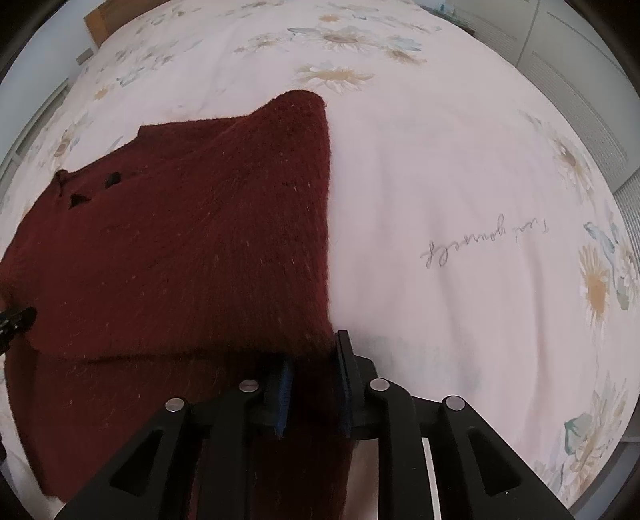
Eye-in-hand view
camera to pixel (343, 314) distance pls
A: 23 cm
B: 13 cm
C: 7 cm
B

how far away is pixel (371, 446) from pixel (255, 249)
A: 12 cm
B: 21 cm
A

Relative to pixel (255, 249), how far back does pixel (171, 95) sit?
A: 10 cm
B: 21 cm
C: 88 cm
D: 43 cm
A

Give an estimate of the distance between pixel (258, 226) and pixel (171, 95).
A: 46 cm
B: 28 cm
B

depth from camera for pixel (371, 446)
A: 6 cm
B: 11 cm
B

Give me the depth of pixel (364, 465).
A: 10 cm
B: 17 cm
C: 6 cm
A

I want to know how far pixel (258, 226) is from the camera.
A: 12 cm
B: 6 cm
A

